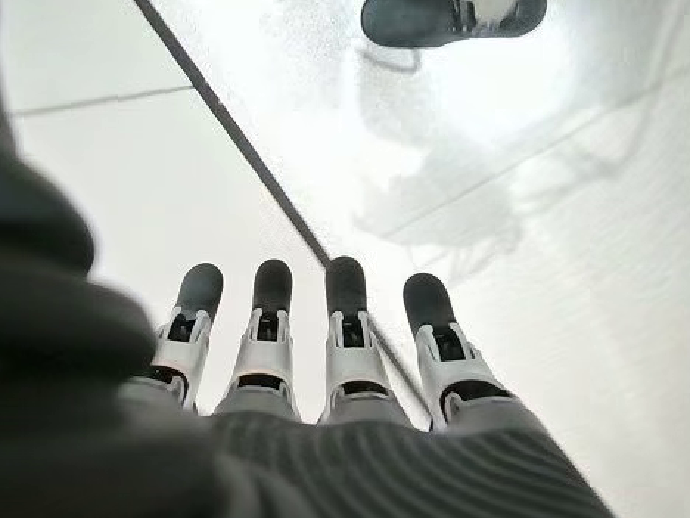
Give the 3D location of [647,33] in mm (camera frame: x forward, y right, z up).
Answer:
(498, 298, 225)

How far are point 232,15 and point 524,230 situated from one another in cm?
44.3

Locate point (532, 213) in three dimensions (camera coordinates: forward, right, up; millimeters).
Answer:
(578, 222, 54)

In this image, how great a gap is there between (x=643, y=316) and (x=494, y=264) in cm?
18.9

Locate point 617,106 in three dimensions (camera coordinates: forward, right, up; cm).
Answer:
(52.7, 28.5, 16.1)

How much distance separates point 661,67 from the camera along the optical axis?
0.509 meters

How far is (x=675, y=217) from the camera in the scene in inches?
22.17

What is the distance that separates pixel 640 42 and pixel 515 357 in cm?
39.3

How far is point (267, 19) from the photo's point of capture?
0.522 m

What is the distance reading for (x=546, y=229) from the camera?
584 millimetres

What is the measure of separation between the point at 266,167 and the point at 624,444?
64.5 cm

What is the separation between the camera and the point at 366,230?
61.0 cm

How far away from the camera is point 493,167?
22.16 inches

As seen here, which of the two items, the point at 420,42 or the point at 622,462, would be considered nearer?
the point at 420,42

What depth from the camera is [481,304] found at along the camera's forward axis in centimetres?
63.0

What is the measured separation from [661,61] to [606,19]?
2.77 inches

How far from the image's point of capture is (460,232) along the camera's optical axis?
23.47 inches

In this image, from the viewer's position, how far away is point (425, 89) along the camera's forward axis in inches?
21.16

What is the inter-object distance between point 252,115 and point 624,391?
622 millimetres
